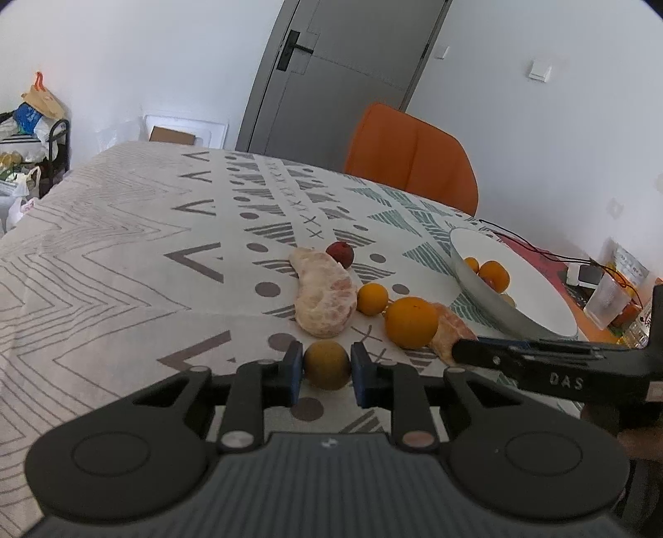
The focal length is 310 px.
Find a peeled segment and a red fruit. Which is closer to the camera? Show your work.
Peeled segment: pixel (325, 303), depth ~ 19.3 cm
Red fruit: pixel (339, 251), depth ~ 25.4 cm
Comparison: 19.3 < 25.4
Answer: peeled segment
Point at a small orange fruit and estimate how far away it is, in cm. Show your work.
Pixel: (410, 318)
Endpoints: (411, 297), (411, 348)
Size in pixels = 348 - 297 = 51 px
Real size ~ 3.4 cm
Distance from the camera = focal length * real size / size in pixels = 310 * 3.4 / 51 = 20.7 cm
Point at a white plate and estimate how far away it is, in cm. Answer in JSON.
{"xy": [542, 314], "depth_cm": 31.3}
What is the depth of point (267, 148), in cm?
149.9
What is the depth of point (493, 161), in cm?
102.5
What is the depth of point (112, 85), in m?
1.00
